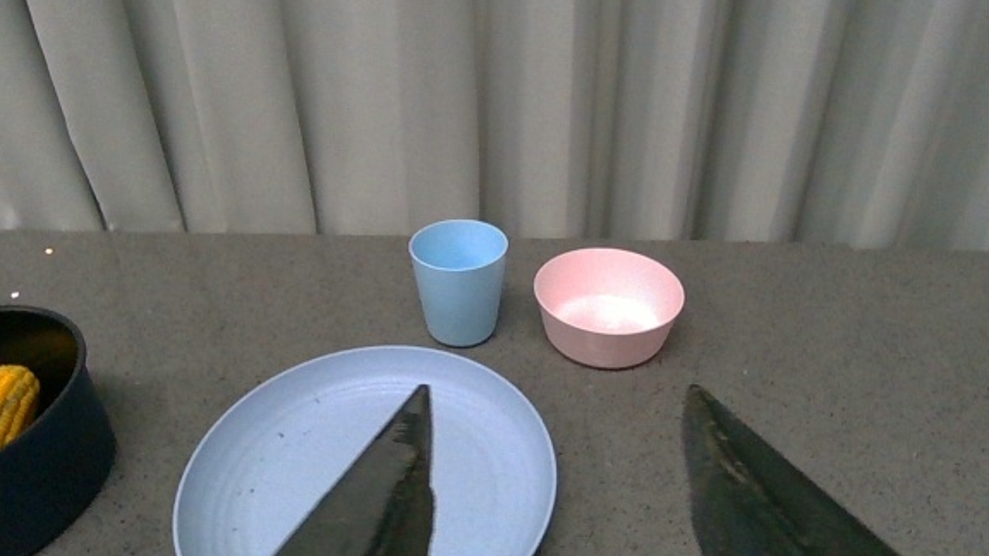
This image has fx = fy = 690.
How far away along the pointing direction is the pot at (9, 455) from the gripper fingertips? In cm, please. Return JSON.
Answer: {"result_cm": 18.4}
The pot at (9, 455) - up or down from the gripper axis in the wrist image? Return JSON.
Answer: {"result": "down"}
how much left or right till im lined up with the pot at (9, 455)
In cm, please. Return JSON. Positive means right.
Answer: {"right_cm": -26.8}
